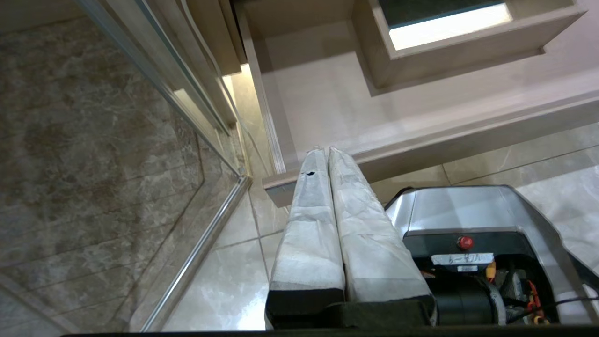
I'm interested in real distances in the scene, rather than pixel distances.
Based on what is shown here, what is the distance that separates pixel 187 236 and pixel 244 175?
22.3cm

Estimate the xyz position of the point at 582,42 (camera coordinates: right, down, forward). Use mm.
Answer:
(687, -297, 710)

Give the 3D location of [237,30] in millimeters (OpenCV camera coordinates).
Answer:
(-122, -280, 609)

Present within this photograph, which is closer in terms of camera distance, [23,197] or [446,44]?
[446,44]

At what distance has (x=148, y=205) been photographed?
818 millimetres

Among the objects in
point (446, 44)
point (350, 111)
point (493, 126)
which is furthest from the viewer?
point (350, 111)

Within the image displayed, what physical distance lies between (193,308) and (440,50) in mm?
832

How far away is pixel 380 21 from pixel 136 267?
81.9 cm

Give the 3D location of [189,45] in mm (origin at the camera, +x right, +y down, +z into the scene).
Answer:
(-191, -216, 528)

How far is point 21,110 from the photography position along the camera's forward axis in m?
0.907

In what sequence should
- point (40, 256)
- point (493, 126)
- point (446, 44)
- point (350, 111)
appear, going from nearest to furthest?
point (493, 126) → point (446, 44) → point (350, 111) → point (40, 256)

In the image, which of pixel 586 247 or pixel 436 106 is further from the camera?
pixel 586 247

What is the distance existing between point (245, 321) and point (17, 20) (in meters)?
1.157

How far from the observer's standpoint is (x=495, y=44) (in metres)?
0.630

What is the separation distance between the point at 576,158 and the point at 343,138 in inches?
31.23

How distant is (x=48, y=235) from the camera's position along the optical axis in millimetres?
795

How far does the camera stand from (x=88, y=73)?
3.084 feet

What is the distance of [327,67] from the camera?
68.0cm

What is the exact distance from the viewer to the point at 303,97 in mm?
662

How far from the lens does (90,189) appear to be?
83.4cm

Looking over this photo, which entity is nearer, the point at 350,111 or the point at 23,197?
the point at 350,111

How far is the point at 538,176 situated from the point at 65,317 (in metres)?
1.353

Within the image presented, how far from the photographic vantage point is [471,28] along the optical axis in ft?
2.414
